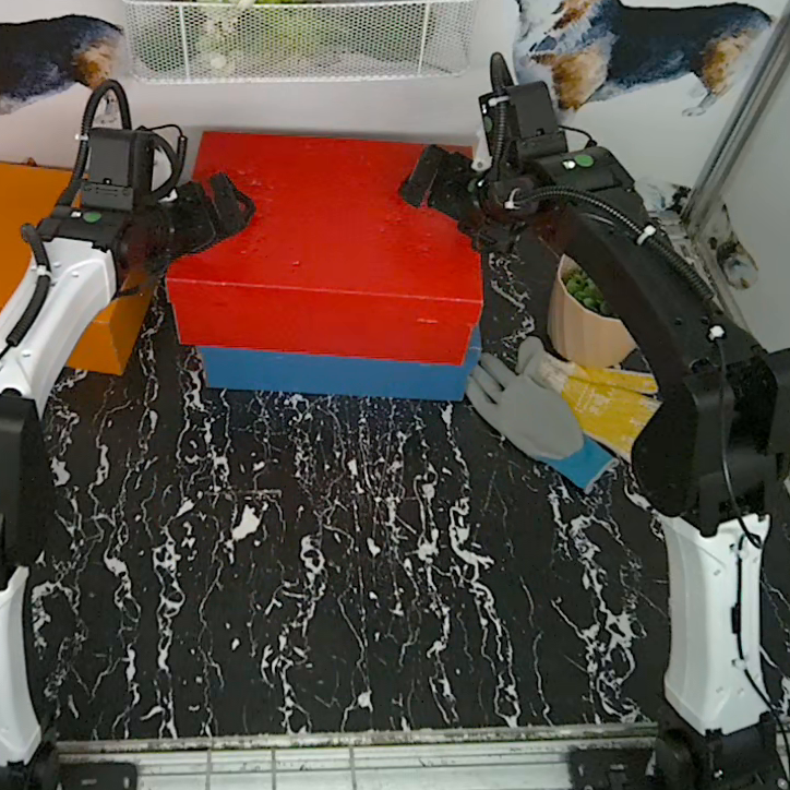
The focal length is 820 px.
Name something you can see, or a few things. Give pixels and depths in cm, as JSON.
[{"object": "white wire mesh basket", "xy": [403, 8], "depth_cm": 85.7}, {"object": "blue sponge under gloves", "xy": [589, 462], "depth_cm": 97.4}]
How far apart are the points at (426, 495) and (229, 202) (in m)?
0.414
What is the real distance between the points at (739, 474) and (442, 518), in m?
0.399
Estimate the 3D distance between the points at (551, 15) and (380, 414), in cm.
55.1
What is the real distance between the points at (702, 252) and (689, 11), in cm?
40.2
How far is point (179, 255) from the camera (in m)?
0.840
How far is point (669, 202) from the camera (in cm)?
127.2
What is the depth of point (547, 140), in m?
0.739
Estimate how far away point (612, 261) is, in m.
0.632
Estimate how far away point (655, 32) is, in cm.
105.3
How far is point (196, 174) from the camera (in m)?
0.990
